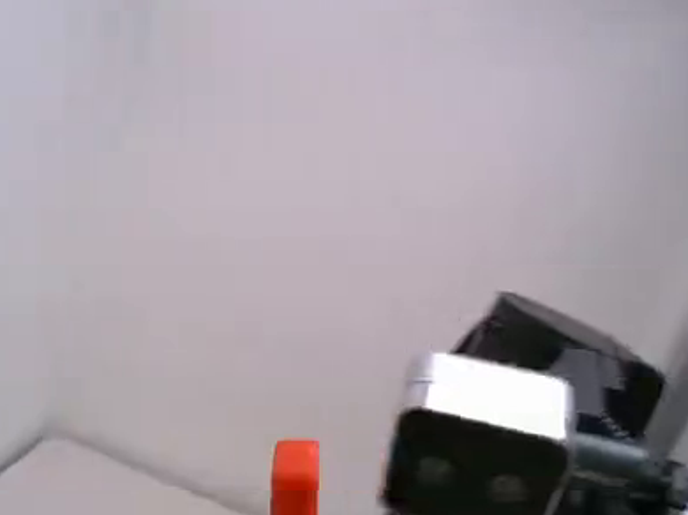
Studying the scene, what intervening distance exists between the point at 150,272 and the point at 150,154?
0.531ft

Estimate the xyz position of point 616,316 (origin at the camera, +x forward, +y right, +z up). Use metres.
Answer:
(0.874, 0.339, -0.075)

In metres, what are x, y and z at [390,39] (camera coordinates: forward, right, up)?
(0.874, 0.055, 0.263)

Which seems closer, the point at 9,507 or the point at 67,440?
the point at 9,507

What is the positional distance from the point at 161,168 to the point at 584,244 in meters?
0.56

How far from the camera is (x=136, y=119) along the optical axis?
3.053 feet

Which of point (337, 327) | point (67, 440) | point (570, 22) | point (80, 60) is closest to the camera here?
point (80, 60)

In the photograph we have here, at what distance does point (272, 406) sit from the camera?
0.96 meters

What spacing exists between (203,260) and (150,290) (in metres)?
0.09

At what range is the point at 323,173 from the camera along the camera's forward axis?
0.91 m

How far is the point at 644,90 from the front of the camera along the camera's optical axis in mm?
839

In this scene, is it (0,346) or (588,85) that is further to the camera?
(588,85)

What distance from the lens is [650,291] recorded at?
86.5cm

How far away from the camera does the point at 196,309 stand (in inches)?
37.66

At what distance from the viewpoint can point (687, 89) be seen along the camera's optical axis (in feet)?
2.73

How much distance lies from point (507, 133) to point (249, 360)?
1.479ft

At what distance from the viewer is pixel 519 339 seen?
264 millimetres
